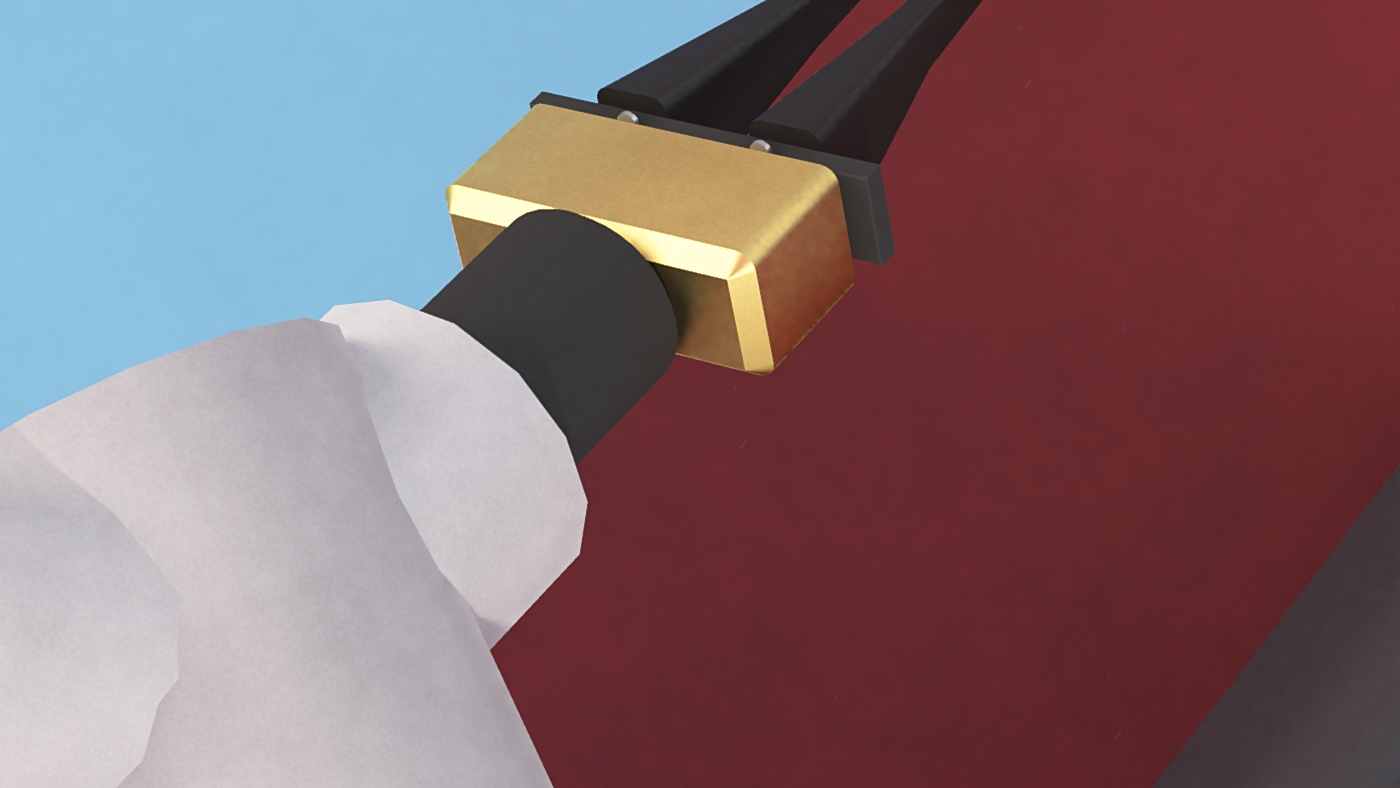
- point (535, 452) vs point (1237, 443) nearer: point (535, 452)
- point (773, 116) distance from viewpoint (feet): 2.8
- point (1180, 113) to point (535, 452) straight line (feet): 4.6
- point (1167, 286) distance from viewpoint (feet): 7.0
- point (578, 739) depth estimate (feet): 6.9
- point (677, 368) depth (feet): 7.0
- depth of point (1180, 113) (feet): 7.1
